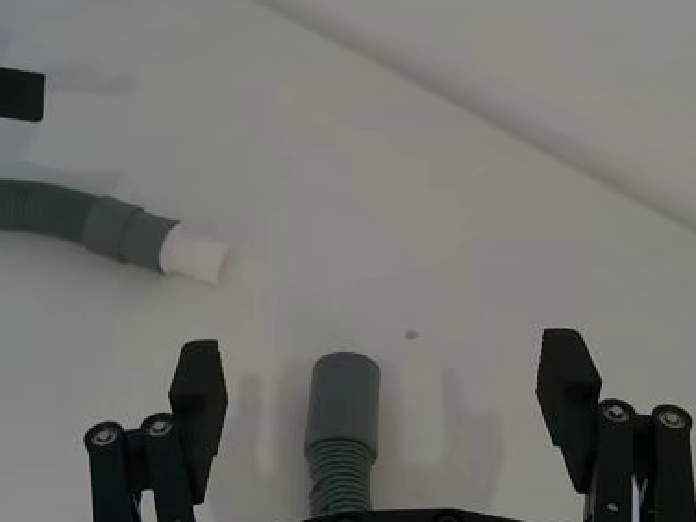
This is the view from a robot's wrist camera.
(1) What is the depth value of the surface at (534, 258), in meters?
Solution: About 0.34 m.
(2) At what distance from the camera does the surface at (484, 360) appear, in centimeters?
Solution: I'd say 30 cm.
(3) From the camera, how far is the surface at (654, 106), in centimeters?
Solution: Estimated at 36 cm.
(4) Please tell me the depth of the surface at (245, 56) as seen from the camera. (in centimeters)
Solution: The depth is 43 cm.
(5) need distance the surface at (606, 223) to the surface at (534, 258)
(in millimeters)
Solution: Around 47 mm, point to point.
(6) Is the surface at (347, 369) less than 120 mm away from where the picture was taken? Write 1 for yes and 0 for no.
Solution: 0
